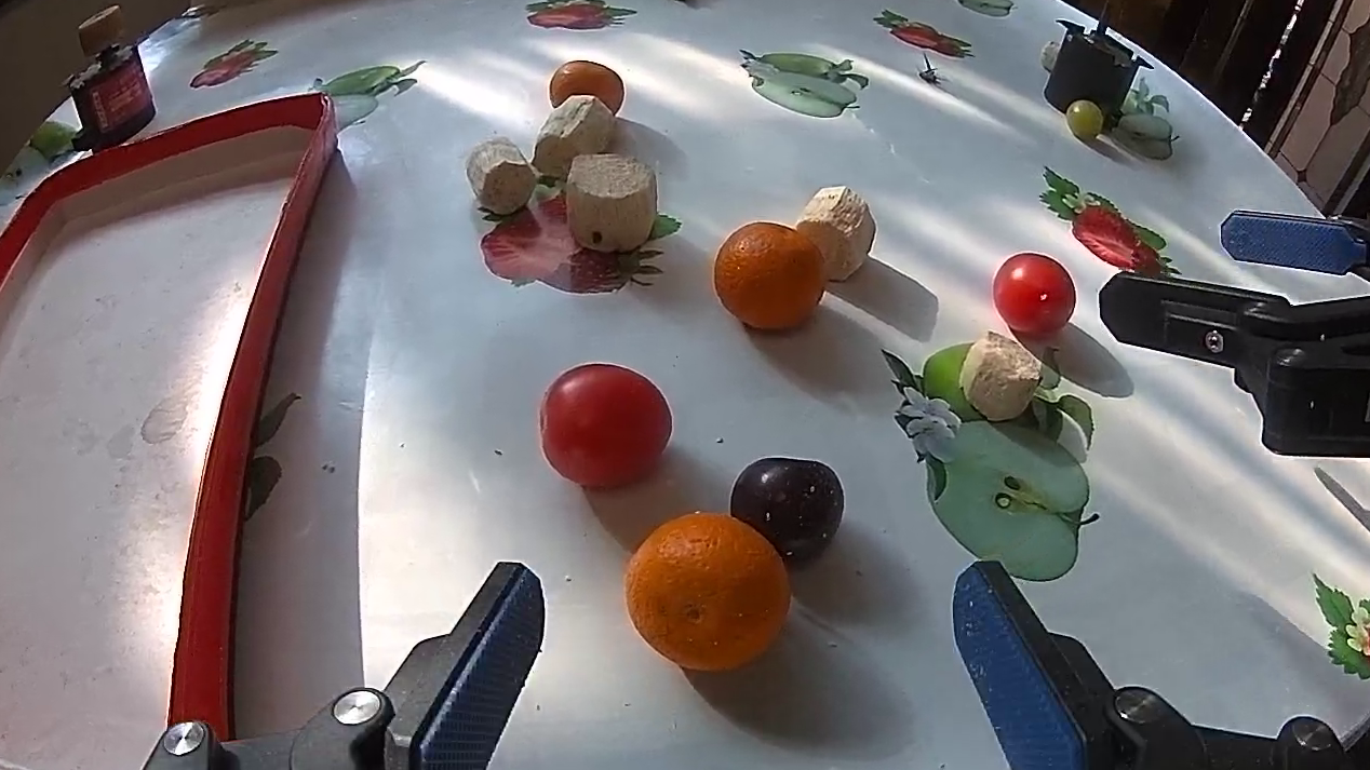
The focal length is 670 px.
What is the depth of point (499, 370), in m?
0.195
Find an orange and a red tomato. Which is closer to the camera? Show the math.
Orange: at (704, 584), depth ≈ 13.1 cm
Red tomato: at (603, 414), depth ≈ 15.9 cm
Depths: 13.1 < 15.9
Closer: orange
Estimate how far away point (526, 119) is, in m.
0.292
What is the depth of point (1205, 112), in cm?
37.7
